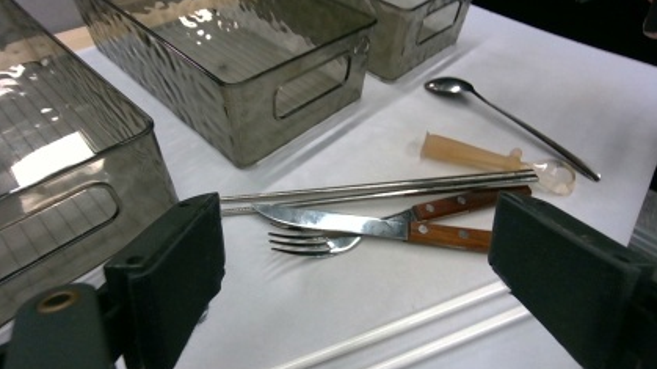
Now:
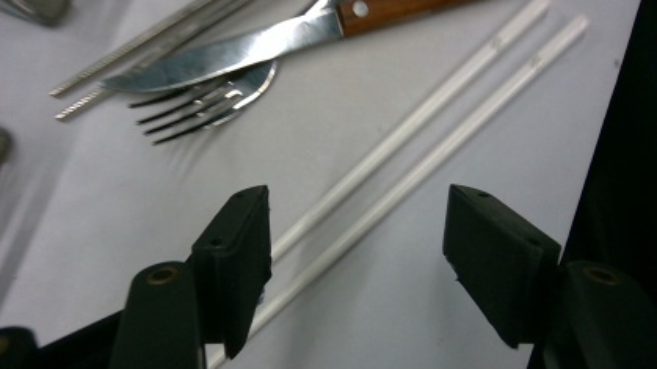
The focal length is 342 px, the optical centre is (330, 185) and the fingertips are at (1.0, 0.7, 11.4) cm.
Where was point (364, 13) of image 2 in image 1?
[424, 232]
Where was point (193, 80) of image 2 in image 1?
[307, 226]
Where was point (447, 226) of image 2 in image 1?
out of view
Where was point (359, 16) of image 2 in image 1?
[421, 232]
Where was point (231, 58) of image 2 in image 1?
[335, 223]
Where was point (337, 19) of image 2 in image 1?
[406, 229]
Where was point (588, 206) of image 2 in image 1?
out of view
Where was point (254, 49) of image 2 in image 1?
[351, 224]
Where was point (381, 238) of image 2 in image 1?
out of view
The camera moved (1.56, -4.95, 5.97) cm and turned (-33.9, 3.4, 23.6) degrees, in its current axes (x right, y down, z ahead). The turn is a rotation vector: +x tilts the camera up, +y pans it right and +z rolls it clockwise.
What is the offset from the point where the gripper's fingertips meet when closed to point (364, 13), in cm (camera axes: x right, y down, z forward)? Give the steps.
In image 1: (424, 232)
Lens distortion: small
Without the rotation = (424, 232) rotated by (33.9, -3.4, -23.6) degrees = (380, -21)
Parallax in y = -21 - 13 = -34 px
Pixels from centre = -21 - 185 = -206 px
Depth = (focal length * move down - pixels from centre * move ahead) / parallax = (342 * (-4.95) - (-206) * 5.97) / (-34) = (-1692.9 - (-1229.82)) / (-34) = -463.08 / (-34) = 13.6 cm
Right of the camera = (x - centre x) * depth / focal length = (364 - 330) * 13.6 / 342 = 1.4 cm
Down from the camera = (y - centre y) * depth / focal length = (13 - 185) * 13.6 / 342 = -6.8 cm
Offset = (right, down, depth) - fingertips = (1.4, -6.8, 13.6) - (1.0, 0.7, 11.4) = (0.4, -7.5, 2.2) cm
Would the fingertips close on that exact spot? no
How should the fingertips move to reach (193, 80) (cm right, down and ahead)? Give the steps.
In image 1: (307, 226)
Lens distortion: small
Without the rotation = (307, 226) rotated by (33.9, -3.4, -23.6) degrees = (258, 28)
Parallax in x = 258 - 193 = 65 px
Pixels from centre = 258 - 330 = -72 px
Depth = (focal length * move right - pixels from centre * move ahead) / parallax = (342 * 1.56 - (-72) * 5.97) / 65 = (533.52 - (-429.84)) / 65 = 963.36 / 65 = 14.8 cm
Right of the camera = (x - centre x) * depth / focal length = (193 - 330) * 14.8 / 342 = -5.9 cm
Down from the camera = (y - centre y) * depth / focal length = (80 - 185) * 14.8 / 342 = -4.5 cm
Offset = (right, down, depth) - fingertips = (-5.9, -4.5, 14.8) - (1.0, 0.7, 11.4) = (-6.9, -5.2, 3.4) cm
Would the fingertips close on that exact spot? no
